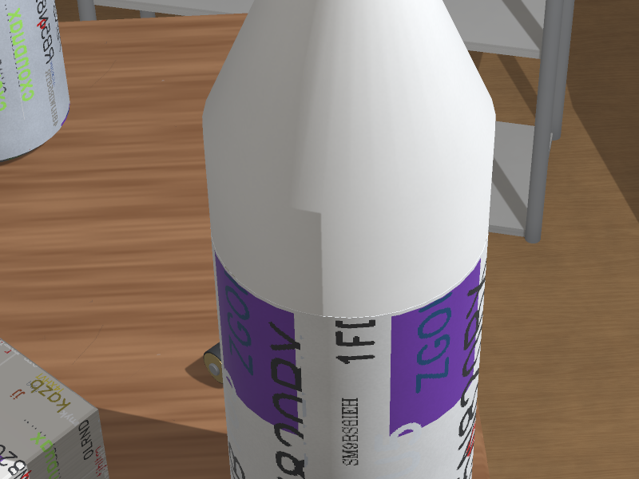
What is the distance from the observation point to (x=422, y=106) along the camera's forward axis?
0.41m

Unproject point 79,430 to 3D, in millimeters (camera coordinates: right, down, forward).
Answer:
(-72, 58, 517)

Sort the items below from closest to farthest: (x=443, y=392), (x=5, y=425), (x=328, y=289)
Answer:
1. (x=328, y=289)
2. (x=443, y=392)
3. (x=5, y=425)

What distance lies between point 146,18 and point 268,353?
0.36 meters

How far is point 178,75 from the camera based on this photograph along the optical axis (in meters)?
0.76

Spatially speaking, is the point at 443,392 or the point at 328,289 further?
the point at 443,392

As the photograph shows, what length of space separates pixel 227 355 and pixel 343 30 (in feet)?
0.40

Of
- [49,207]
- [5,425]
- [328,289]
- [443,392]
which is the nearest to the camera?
[328,289]

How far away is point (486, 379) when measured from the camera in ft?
6.05

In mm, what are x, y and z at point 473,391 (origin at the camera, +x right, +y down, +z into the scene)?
(45, 44, 496)

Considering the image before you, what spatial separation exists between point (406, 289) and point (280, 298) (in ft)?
0.11

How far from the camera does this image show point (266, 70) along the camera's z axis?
0.41 m

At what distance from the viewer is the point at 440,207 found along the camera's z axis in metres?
0.42

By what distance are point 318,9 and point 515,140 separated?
1737 millimetres

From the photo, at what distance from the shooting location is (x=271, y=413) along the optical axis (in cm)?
47.7

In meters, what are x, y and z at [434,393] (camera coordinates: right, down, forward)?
(0.032, 0.043, 0.472)

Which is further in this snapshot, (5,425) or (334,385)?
(5,425)

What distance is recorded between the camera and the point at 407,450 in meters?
0.48

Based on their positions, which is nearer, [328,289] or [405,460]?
[328,289]

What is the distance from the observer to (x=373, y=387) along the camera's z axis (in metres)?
0.46

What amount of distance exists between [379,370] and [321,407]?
0.02 m

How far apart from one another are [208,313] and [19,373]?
0.13m

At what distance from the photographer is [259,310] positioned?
1.481 ft
